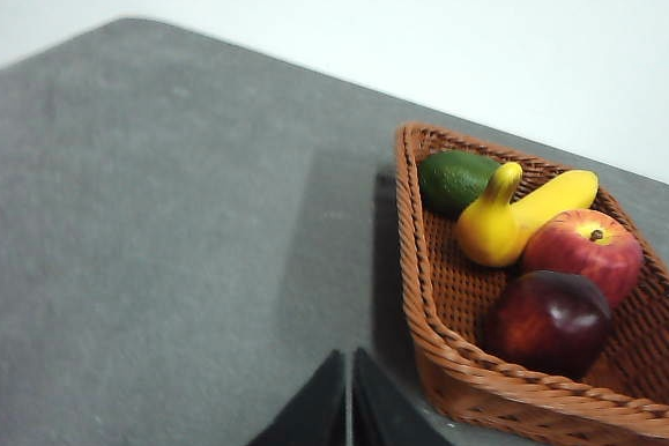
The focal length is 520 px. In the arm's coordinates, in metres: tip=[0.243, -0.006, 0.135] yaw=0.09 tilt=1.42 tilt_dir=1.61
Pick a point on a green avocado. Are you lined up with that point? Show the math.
Green avocado: at (458, 180)
Going straight down, the gripper lands: below the image
Offset right in the image ≈ 0.104 m
Offset up in the image ≈ 0.289 m
Image right, in the arm's axes = (cos(yaw), sin(yaw)) = (cos(0.09), sin(0.09)) = (0.996, 0.090)
Image up, in the arm's axes = (-sin(yaw), cos(yaw)) = (-0.090, 0.996)
Move = offset right · image right + offset up · image up = 0.104 · (0.996, 0.090) + 0.289 · (-0.090, 0.996) = (0.078, 0.297) m
Goal = tip + move = (0.243, -0.006) + (0.078, 0.297) = (0.321, 0.291) m
Distance to move = √(0.078² + 0.297²) = 0.307 m
Lined up (within 0.02 m)? 0.307 ≥ 0.02, so no
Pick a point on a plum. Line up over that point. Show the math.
Plum: at (549, 321)
Going straight down, the gripper lands: below the image
Offset right in the image ≈ 0.120 m
Offset up in the image ≈ 0.119 m
Image right, in the arm's axes = (cos(yaw), sin(yaw)) = (cos(0.09), sin(0.09)) = (0.996, 0.090)
Image up, in the arm's axes = (-sin(yaw), cos(yaw)) = (-0.090, 0.996)
Move = offset right · image right + offset up · image up = 0.120 · (0.996, 0.090) + 0.119 · (-0.090, 0.996) = (0.109, 0.129) m
Goal = tip + move = (0.243, -0.006) + (0.109, 0.129) = (0.352, 0.123) m
Distance to move = √(0.109² + 0.129²) = 0.169 m
Lined up already (within 0.02 m)? 0.169 ≥ 0.02, so no
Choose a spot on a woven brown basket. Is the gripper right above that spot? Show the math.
Woven brown basket: at (433, 319)
Going straight down, the gripper lands: below the image
Offset right in the image ≈ 0.054 m
Offset up in the image ≈ 0.094 m
Image right, in the arm's axes = (cos(yaw), sin(yaw)) = (cos(0.09), sin(0.09)) = (0.996, 0.090)
Image up, in the arm's axes = (-sin(yaw), cos(yaw)) = (-0.090, 0.996)
Move = offset right · image right + offset up · image up = 0.054 · (0.996, 0.090) + 0.094 · (-0.090, 0.996) = (0.045, 0.098) m
Goal = tip + move = (0.243, -0.006) + (0.045, 0.098) = (0.288, 0.092) m
Distance to move = √(0.045² + 0.098²) = 0.108 m
Lined up (within 0.02 m)? 0.108 ≥ 0.02, so no
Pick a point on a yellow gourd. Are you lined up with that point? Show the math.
Yellow gourd: at (492, 221)
Going straight down, the gripper lands: below the image
Offset right in the image ≈ 0.105 m
Offset up in the image ≈ 0.200 m
Image right, in the arm's axes = (cos(yaw), sin(yaw)) = (cos(0.09), sin(0.09)) = (0.996, 0.090)
Image up, in the arm's axes = (-sin(yaw), cos(yaw)) = (-0.090, 0.996)
Move = offset right · image right + offset up · image up = 0.105 · (0.996, 0.090) + 0.200 · (-0.090, 0.996) = (0.087, 0.209) m
Goal = tip + move = (0.243, -0.006) + (0.087, 0.209) = (0.330, 0.203) m
Distance to move = √(0.087² + 0.209²) = 0.226 m
Lined up (within 0.02 m)? 0.226 ≥ 0.02, so no
